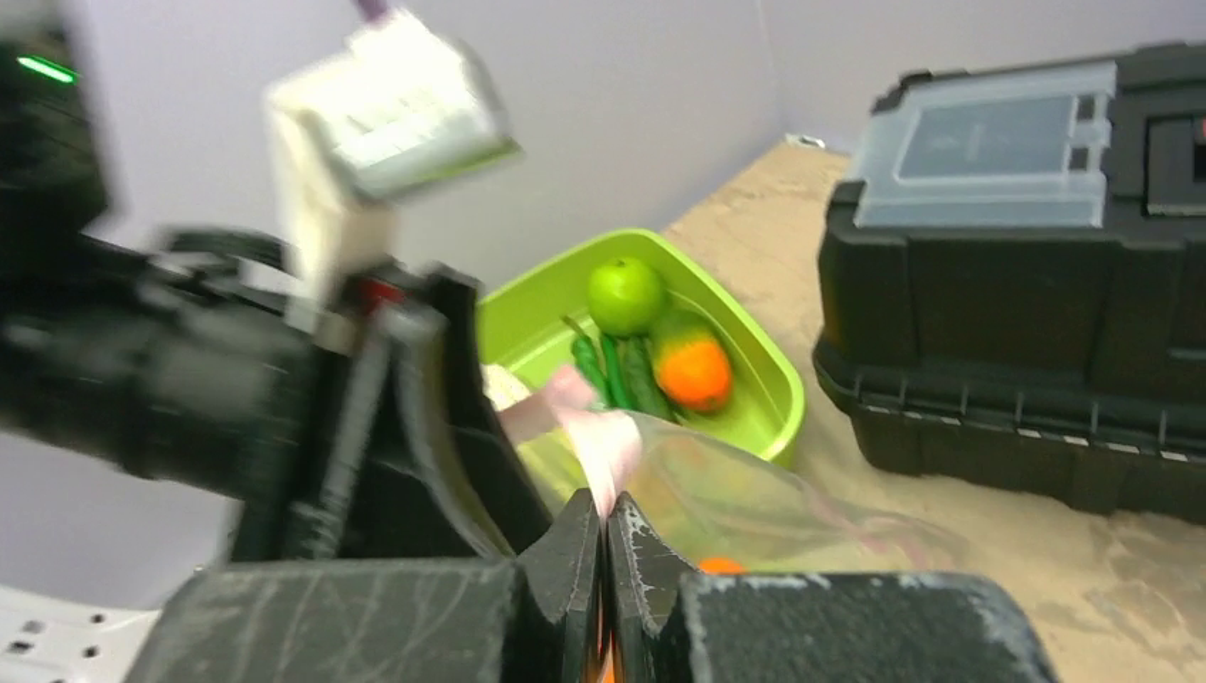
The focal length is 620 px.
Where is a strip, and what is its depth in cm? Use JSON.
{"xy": [606, 441], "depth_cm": 14.1}
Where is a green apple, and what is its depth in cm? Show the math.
Pixel: (625, 296)
Opposite edges: (586, 297), (667, 297)
Size in the image = 667 - 586 = 81 px
Real size ≈ 8.1 cm
Distance = focal length * real size / size in the image = 620 * 8.1 / 81 = 62.0 cm
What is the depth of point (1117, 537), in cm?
35.8
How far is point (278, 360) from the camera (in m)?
0.149
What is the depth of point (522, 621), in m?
0.034
